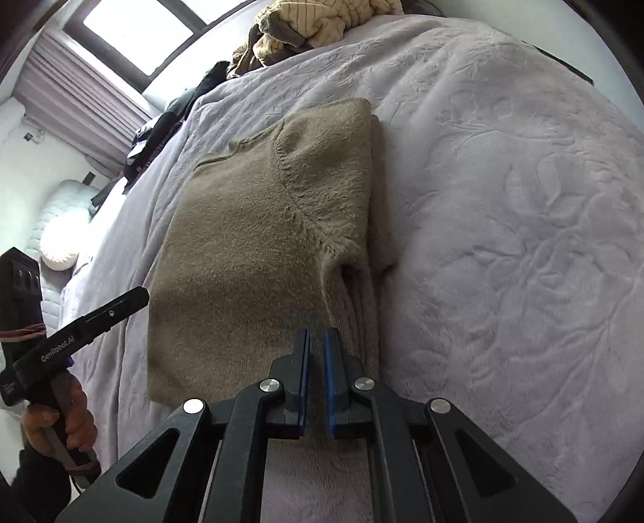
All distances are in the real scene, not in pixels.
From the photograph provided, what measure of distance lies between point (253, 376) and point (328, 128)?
178 millimetres

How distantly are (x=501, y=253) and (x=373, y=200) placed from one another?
8.5 centimetres

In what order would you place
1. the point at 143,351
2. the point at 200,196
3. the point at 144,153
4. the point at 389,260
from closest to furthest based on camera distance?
the point at 389,260, the point at 200,196, the point at 143,351, the point at 144,153

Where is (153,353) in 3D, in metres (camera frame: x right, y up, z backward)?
(-0.142, -0.069, -0.174)

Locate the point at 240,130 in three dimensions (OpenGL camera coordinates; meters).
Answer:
(-0.115, 0.221, -0.322)

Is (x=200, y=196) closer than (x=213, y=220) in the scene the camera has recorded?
No

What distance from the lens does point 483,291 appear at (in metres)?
0.10

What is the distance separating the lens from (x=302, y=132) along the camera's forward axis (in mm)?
183

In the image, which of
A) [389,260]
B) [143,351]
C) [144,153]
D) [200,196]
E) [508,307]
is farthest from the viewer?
[144,153]

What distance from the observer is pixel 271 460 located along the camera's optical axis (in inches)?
4.50

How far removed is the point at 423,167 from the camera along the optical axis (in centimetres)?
14.5

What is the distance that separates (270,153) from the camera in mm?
198

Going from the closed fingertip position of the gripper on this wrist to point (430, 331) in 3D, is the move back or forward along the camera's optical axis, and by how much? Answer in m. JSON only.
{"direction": "back", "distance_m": 0.022}

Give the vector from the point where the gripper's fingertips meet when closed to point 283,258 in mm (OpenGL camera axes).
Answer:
(-19, 46, -10)

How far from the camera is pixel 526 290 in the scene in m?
0.08

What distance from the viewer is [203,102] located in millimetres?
593

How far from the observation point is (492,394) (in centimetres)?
7.6

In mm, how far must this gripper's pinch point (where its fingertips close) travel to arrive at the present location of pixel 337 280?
37

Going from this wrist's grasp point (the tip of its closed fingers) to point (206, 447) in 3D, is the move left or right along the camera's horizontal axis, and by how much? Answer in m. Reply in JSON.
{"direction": "left", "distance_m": 0.033}

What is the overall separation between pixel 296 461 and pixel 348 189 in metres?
0.16

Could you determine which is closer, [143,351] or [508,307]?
[508,307]

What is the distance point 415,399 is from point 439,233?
0.285ft

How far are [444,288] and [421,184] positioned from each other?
0.235 ft

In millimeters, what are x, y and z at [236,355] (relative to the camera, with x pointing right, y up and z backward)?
(-46, -47, -132)

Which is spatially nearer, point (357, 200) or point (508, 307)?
point (508, 307)

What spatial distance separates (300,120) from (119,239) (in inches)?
21.49

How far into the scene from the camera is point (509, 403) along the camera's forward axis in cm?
6.9
